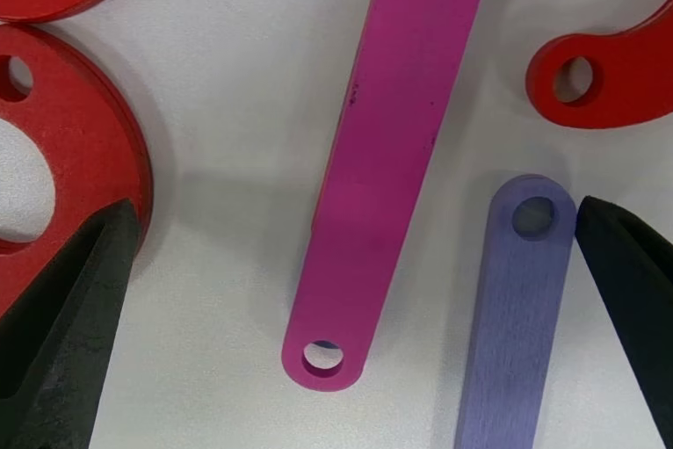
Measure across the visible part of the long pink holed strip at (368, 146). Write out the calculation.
Actual size: about 2.0 cm
Opposite edges: (335, 137), (427, 164)
Apparent size = sqrt((427 - 335)^2 + (164 - 137)^2) = 96 px
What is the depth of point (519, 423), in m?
0.139
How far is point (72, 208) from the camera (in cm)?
12.8
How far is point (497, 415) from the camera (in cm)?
13.9
